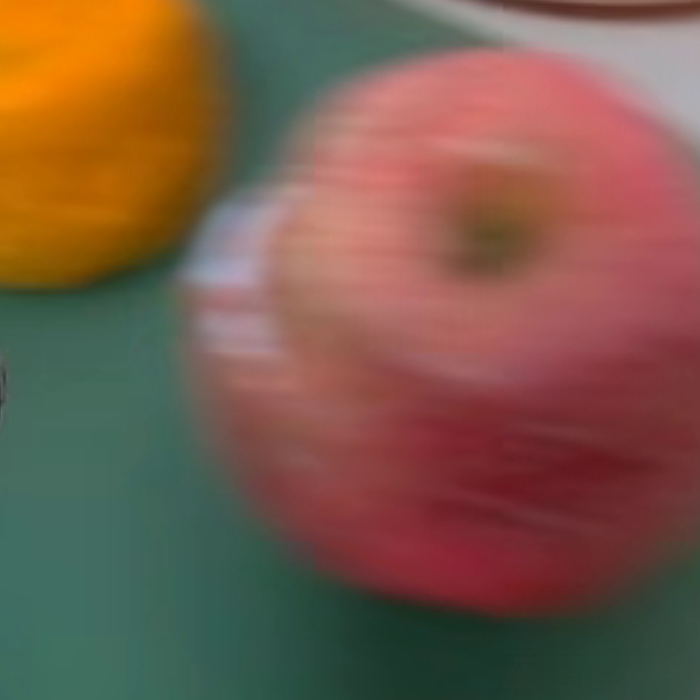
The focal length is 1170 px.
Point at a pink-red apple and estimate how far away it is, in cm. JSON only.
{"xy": [475, 322], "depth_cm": 14.2}
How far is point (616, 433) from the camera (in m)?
0.14
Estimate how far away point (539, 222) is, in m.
0.15
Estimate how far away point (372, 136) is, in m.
0.16
